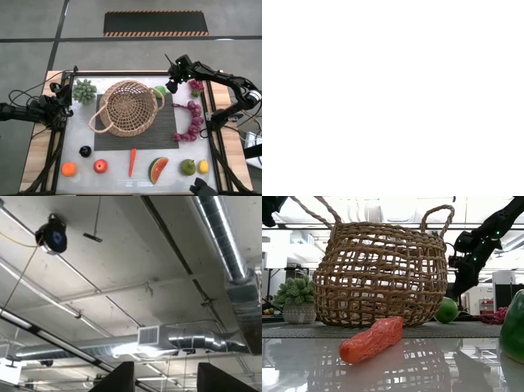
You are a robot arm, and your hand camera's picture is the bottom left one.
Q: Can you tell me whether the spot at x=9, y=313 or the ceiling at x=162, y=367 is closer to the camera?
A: spot at x=9, y=313
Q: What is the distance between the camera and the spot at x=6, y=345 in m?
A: 4.95
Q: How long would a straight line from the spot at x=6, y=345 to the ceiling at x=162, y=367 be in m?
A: 2.67
